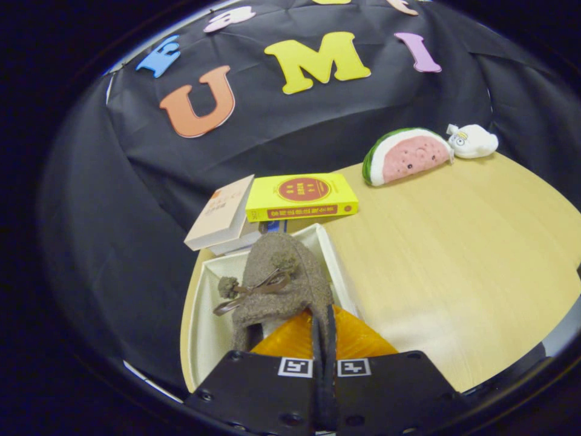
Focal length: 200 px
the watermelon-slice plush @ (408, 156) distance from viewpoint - 17in
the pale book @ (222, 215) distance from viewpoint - 19in
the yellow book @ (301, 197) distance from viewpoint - 18in
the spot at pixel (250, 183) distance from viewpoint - 23in
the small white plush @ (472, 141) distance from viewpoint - 14in
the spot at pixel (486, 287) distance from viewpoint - 7in
